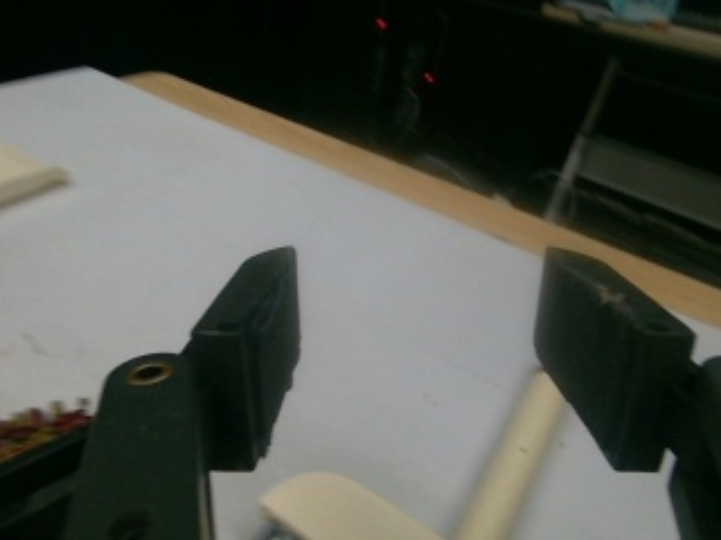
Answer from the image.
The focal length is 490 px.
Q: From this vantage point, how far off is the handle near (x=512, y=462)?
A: 22.5 centimeters.
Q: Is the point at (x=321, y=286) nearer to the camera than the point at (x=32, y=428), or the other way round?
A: The point at (x=32, y=428) is in front.
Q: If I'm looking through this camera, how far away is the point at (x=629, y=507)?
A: Looks like 23.2 centimeters.
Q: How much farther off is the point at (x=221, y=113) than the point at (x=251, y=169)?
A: Around 13.6 centimeters deeper.
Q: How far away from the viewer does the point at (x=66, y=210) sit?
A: Approximately 37.8 centimeters.
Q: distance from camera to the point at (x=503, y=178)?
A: It's 187.7 centimeters away.
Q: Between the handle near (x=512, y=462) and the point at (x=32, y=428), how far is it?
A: My estimate is 22.3 centimeters.
